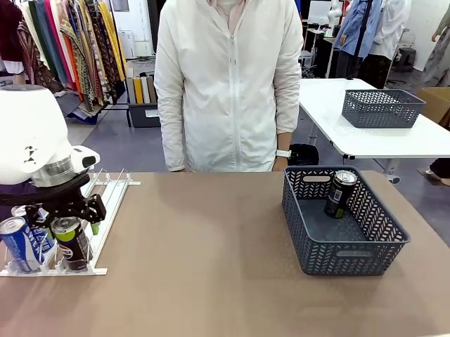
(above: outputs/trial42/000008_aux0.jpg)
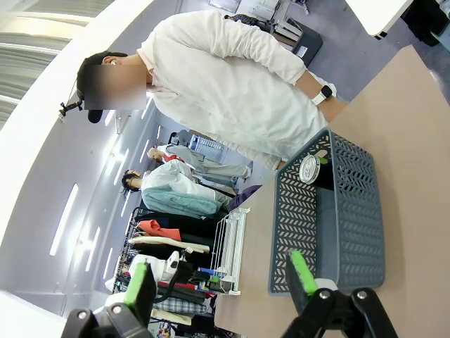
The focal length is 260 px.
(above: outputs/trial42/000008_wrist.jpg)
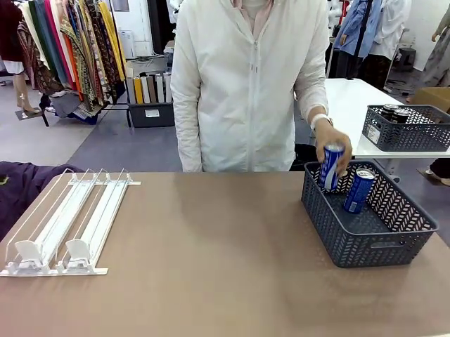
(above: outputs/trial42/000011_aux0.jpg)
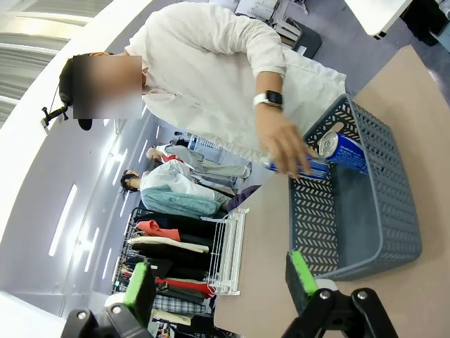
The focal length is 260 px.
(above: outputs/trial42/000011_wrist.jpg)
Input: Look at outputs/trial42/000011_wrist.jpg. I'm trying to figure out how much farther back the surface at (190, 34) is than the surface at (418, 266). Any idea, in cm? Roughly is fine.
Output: ~26 centimetres
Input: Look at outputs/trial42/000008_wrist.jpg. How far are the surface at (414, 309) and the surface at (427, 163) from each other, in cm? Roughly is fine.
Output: ~21 centimetres
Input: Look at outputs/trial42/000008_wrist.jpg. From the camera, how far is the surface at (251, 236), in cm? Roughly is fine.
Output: ~82 centimetres
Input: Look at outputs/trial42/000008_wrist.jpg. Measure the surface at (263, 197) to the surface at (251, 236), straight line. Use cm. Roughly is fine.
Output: ~13 centimetres
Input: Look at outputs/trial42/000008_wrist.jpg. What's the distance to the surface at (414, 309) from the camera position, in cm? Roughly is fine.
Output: ~24 centimetres
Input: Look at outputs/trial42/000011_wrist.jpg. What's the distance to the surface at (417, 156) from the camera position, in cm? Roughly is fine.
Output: ~31 centimetres
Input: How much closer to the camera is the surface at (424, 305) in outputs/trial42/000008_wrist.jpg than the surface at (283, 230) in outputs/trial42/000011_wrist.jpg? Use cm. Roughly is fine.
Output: 41 centimetres
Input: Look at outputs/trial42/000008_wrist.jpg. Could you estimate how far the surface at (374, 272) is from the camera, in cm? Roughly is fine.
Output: ~31 centimetres
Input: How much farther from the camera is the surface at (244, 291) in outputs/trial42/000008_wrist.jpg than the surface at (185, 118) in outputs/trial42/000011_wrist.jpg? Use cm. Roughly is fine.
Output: 11 centimetres
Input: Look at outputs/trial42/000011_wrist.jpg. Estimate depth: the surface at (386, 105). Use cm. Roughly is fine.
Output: ~39 centimetres
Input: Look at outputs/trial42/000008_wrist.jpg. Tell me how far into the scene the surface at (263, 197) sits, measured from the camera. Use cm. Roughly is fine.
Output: ~80 centimetres
